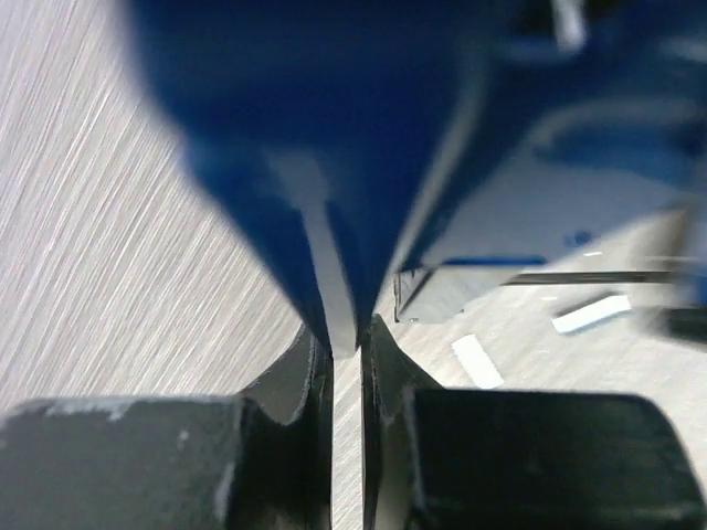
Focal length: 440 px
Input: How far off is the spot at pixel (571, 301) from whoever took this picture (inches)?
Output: 9.8 inches
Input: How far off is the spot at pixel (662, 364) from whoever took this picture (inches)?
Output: 9.6 inches
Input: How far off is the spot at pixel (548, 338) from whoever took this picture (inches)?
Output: 10.0 inches
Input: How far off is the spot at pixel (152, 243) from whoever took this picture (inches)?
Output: 12.0 inches
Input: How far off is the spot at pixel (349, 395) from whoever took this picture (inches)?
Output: 11.3 inches
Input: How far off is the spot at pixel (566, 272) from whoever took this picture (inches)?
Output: 9.7 inches
